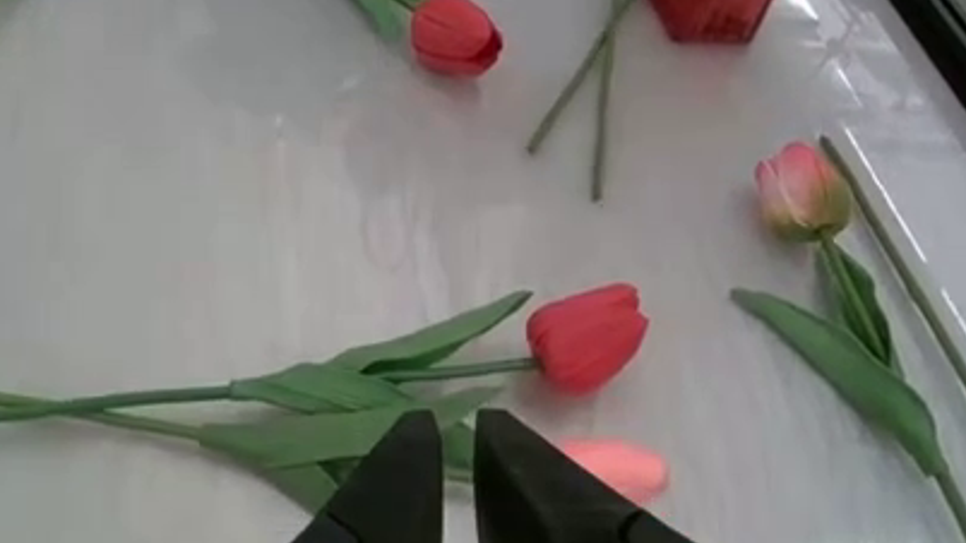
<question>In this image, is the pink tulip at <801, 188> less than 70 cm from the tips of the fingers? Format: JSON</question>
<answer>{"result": true}</answer>
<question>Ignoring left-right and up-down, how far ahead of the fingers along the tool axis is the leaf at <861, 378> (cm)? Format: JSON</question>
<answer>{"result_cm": 18.8}</answer>
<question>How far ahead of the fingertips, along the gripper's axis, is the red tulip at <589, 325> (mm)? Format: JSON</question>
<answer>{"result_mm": 167}</answer>
